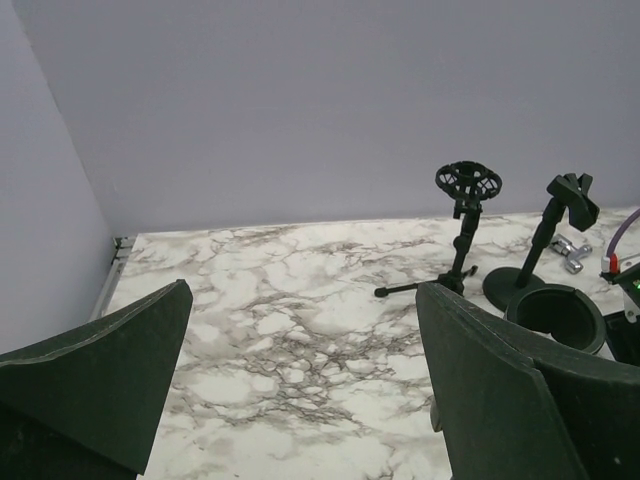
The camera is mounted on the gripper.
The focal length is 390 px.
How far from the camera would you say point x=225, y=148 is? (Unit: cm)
69.8cm.
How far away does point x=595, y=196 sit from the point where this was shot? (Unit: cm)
85.4cm.
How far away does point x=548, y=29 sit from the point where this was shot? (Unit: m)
0.625m.
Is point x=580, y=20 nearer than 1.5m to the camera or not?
Yes.
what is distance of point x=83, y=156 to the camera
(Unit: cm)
67.6cm.
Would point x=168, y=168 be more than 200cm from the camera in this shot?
No.
